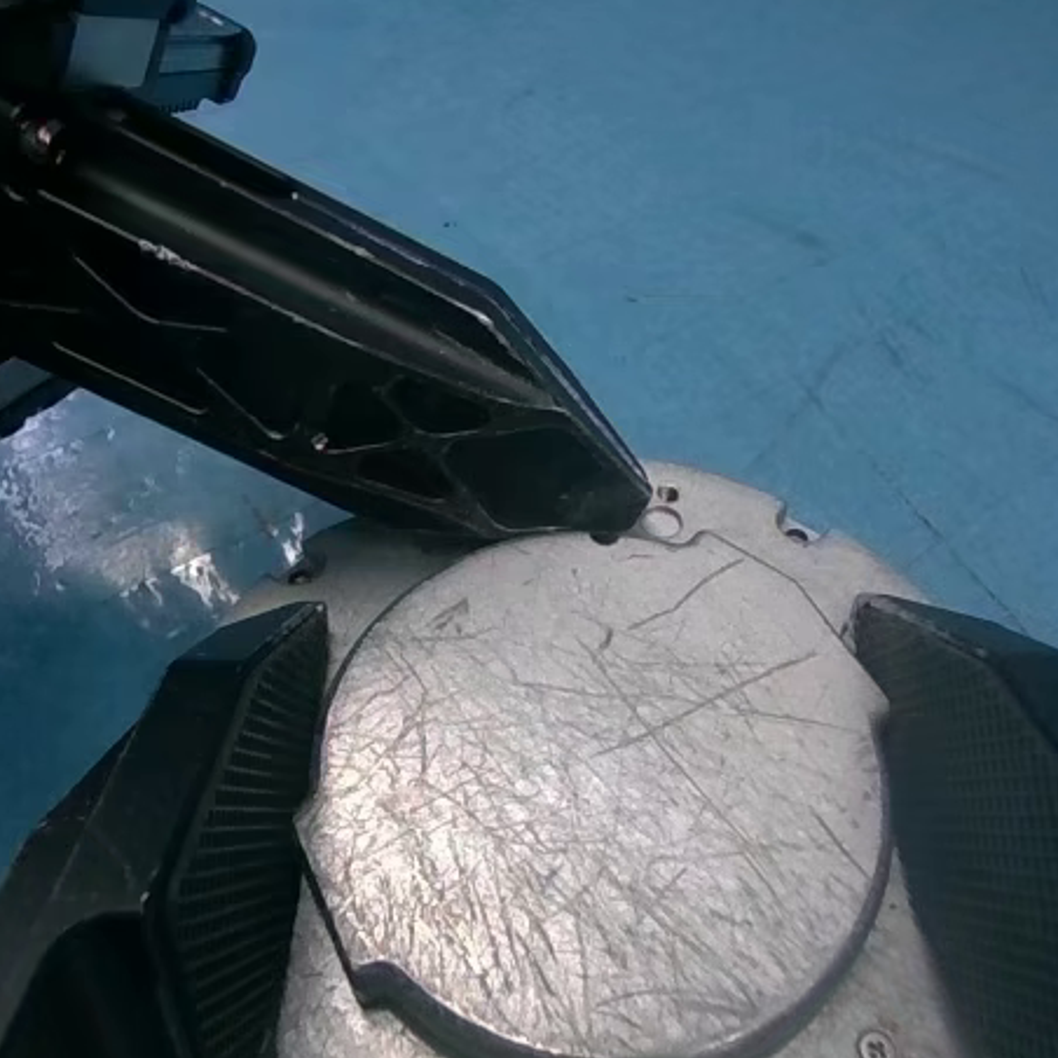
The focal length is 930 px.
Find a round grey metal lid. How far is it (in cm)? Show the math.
Position in the image: (593, 827)
Endpoints: (324, 763), (881, 791)
Apparent span = √((881 − 324)² + (791 − 763)²) = 558 px
True span ≈ 5.4 cm
Distance from the camera = focal length × true span / apparent span = 930 × 5.4 / 558 = 9.0 cm
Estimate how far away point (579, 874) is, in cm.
8.2
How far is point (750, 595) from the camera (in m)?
0.103
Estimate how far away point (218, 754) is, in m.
0.071
